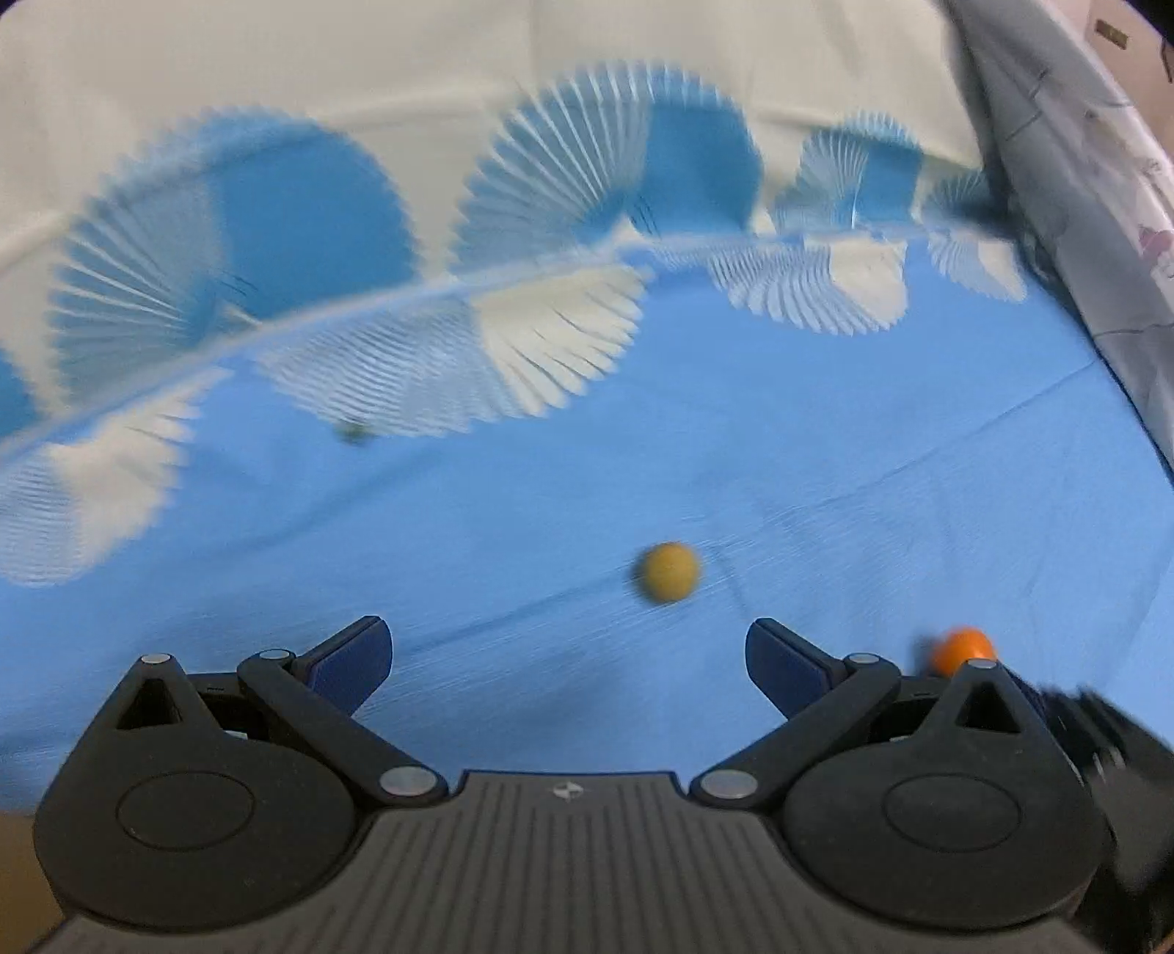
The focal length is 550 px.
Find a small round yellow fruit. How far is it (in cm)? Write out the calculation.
Location: (668, 573)
Opposite edges: (639, 572), (700, 572)
Span in the image = 700 - 639 = 61 px
True span ≈ 2.7 cm
Depth = focal length · true span / span in the image = 550 · 2.7 / 61 = 24.3 cm
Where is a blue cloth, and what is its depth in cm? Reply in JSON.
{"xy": [880, 439], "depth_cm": 30.5}
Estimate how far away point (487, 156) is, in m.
0.310
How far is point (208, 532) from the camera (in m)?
0.242
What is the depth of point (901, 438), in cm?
30.7
